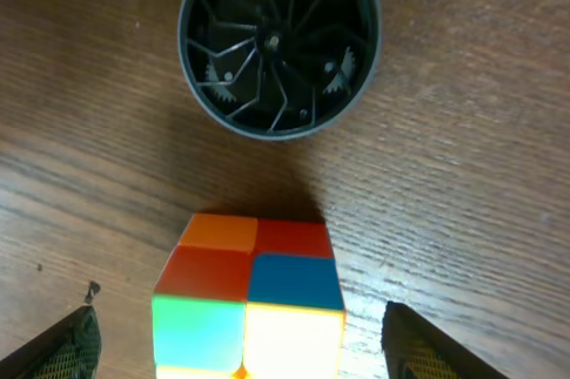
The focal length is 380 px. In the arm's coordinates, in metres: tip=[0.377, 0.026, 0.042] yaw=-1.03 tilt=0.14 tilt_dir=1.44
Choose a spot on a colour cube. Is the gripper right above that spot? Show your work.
Colour cube: at (250, 311)
Going straight down, the gripper lands at: (232, 313)
Offset right in the image ≈ 0.004 m
Offset up in the image ≈ 0.001 m
Image right, in the arm's axes = (cos(yaw), sin(yaw)) = (cos(-1.03), sin(-1.03)) = (0.515, -0.857)
Image up, in the arm's axes = (-sin(yaw), cos(yaw)) = (0.857, 0.515)
Move = offset right · image right + offset up · image up = 0.004 · (0.515, -0.857) + 0.001 · (0.857, 0.515) = (0.003, -0.003) m
Target = tip + move = (0.377, 0.026) + (0.003, -0.003) = (0.380, 0.023) m
Distance to move = √(0.003² + (-0.003)²) = 0.004 m
Lined up (within 0.02 m)? 0.004 < 0.02, so yes
